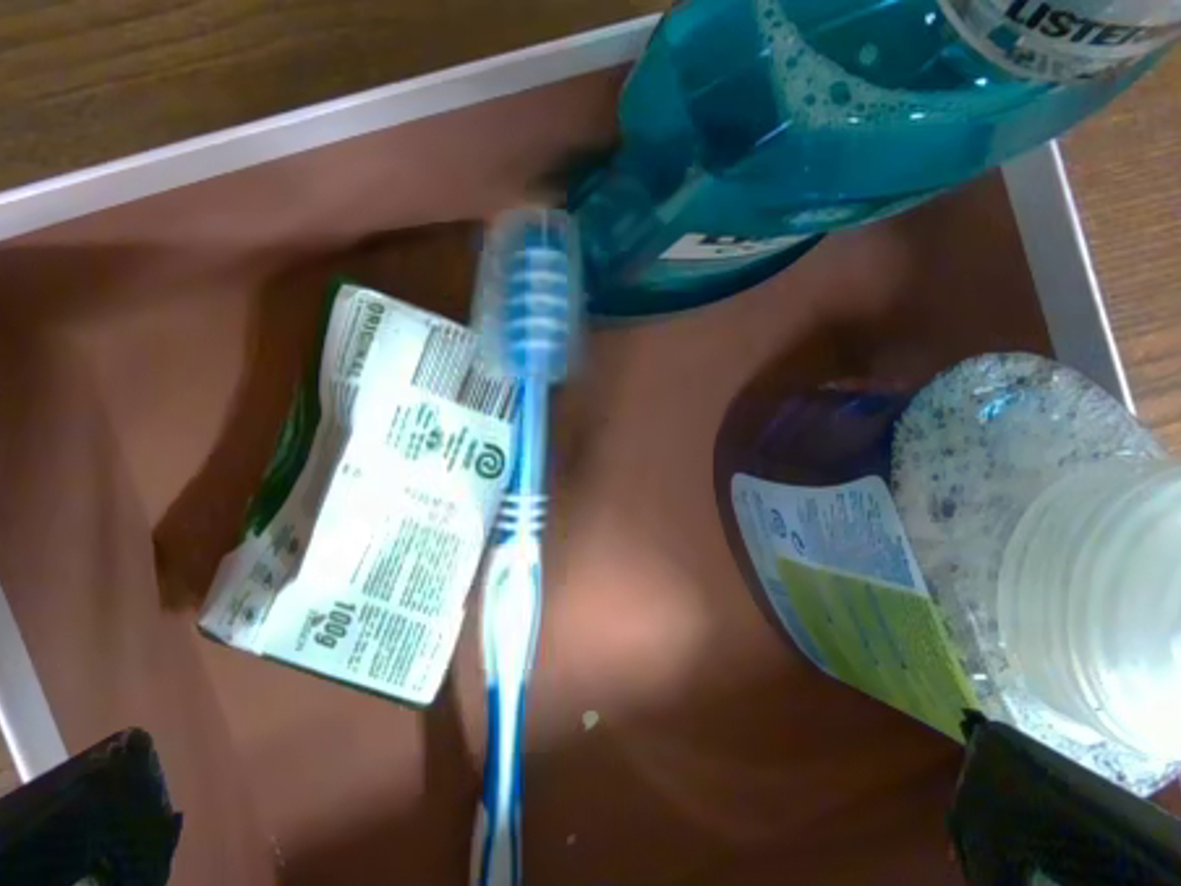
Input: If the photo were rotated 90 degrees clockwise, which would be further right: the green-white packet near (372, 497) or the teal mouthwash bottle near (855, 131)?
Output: the teal mouthwash bottle
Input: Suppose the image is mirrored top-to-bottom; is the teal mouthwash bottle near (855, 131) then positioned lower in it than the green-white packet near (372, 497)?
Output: yes
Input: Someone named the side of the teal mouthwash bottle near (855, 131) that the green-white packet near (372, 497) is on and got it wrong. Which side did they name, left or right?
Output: right
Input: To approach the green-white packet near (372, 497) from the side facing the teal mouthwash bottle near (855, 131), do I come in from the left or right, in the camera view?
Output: right
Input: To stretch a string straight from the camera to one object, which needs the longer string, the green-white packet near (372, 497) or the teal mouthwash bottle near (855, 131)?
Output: the green-white packet
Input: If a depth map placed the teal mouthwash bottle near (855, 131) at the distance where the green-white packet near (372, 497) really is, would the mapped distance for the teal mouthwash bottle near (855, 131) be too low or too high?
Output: too high
